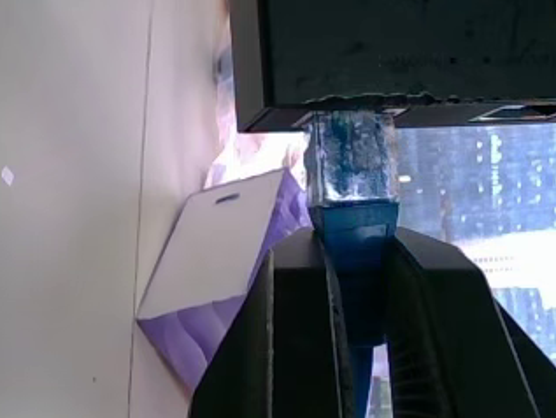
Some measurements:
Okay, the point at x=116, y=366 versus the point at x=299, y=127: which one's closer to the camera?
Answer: the point at x=299, y=127
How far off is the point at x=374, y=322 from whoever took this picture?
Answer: 0.093 metres
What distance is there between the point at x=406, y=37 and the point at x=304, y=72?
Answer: 0.014 metres
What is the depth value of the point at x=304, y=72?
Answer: 0.084 metres
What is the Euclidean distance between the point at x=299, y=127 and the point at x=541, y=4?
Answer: 0.034 metres
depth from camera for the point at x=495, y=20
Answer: 0.089 metres
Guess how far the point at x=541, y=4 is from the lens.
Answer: 0.090 metres
